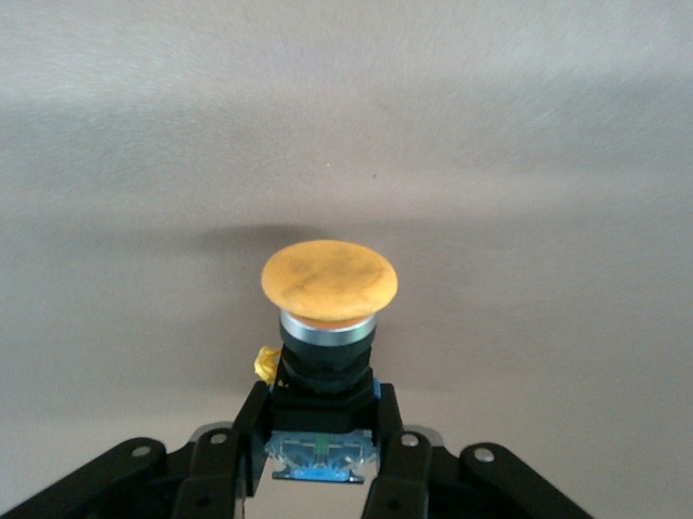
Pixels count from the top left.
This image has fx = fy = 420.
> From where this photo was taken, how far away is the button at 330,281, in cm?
about 11.7 cm
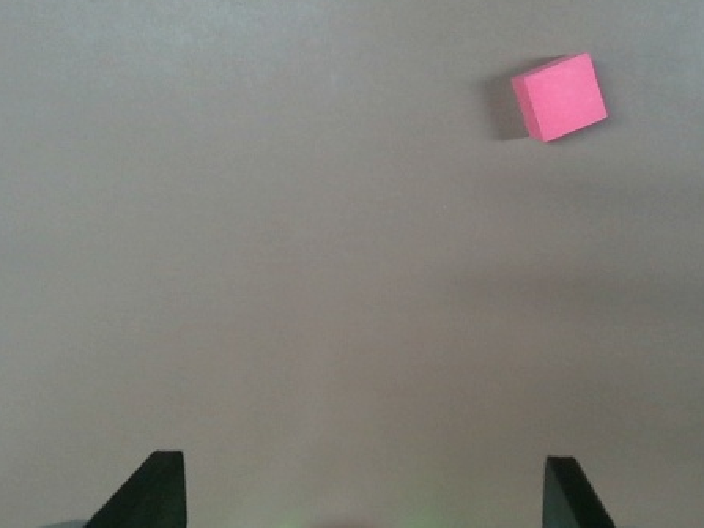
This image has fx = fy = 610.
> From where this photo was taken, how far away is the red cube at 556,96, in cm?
about 51.4 cm
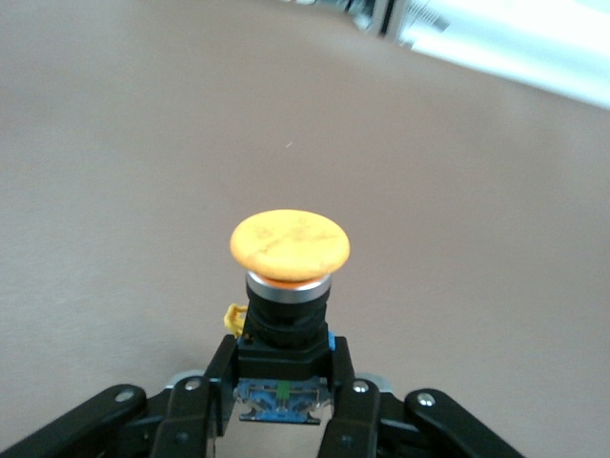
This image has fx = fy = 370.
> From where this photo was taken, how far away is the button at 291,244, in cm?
about 11.7 cm
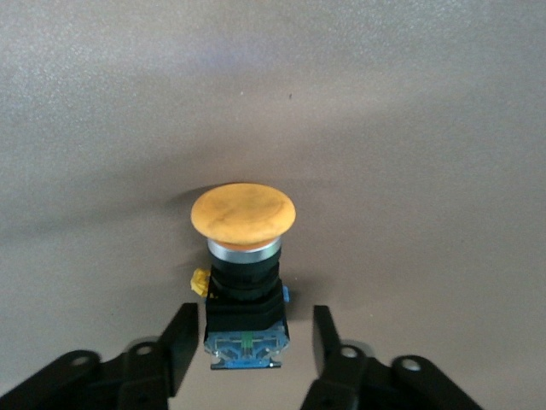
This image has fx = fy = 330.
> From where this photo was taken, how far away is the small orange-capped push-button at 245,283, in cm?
about 12.7 cm
